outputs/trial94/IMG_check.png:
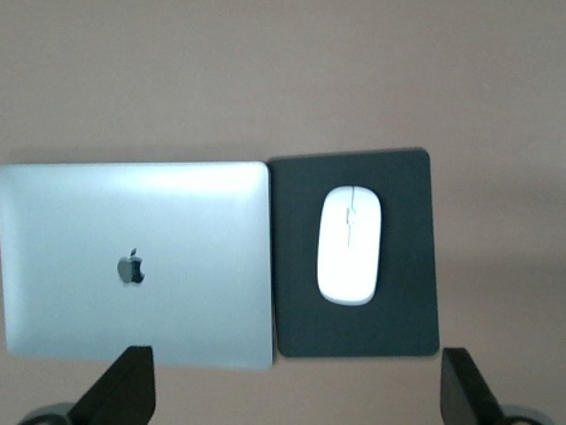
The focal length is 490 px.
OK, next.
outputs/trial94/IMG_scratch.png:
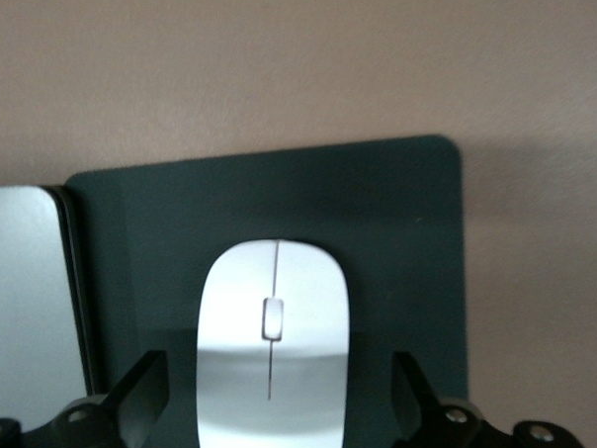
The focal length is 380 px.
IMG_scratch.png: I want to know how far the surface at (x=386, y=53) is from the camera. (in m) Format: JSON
{"answer_m": 0.145}
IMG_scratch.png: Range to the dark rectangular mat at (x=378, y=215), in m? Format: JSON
{"answer_m": 0.154}
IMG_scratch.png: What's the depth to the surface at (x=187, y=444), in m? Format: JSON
{"answer_m": 0.173}
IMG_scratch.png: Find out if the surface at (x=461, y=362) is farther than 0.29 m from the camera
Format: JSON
{"answer": false}
